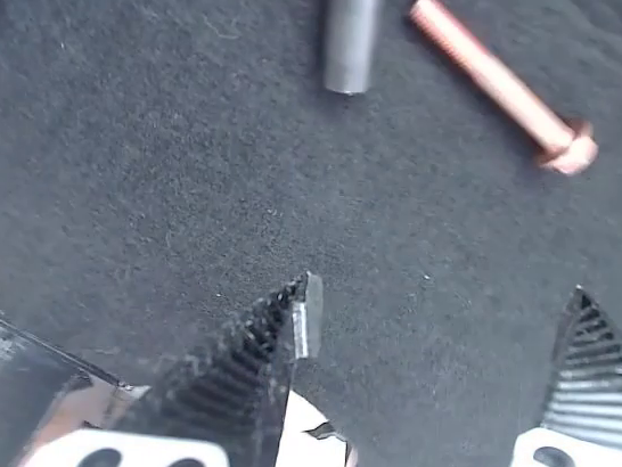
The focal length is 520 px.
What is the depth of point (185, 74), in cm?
18.1
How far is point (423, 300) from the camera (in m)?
0.225
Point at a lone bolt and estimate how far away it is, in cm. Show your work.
Position in the image: (502, 82)
Endpoints: (410, 17), (588, 165)
Apparent size = sqrt((588 - 410)^2 + (165 - 17)^2) = 231 px
True size: about 7.8 cm
Depth = focal length * true size / apparent size = 520 * 7.8 / 231 = 17.6 cm
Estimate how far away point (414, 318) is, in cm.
23.0
